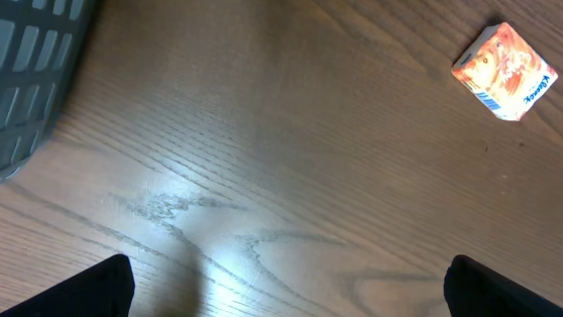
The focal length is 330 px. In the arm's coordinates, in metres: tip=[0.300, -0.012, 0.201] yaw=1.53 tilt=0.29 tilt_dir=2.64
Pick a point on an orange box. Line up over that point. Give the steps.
Orange box: at (501, 70)
Going straight down, the gripper lands at: (256, 150)
Offset right in the image ≈ 0.208 m
Offset up in the image ≈ 0.073 m
Image right, in the arm's axes = (cos(yaw), sin(yaw)) = (cos(1.53), sin(1.53)) = (0.041, 0.999)
Image up, in the arm's axes = (-sin(yaw), cos(yaw)) = (-0.999, 0.041)
Move = offset right · image right + offset up · image up = 0.208 · (0.041, 0.999) + 0.073 · (-0.999, 0.041) = (-0.064, 0.211) m
Goal = tip + move = (0.300, -0.012) + (-0.064, 0.211) = (0.236, 0.199) m
Length of the move = √((-0.064)² + 0.211²) = 0.220 m
Already lined up (within 0.02 m)? 0.220 ≥ 0.02, so no
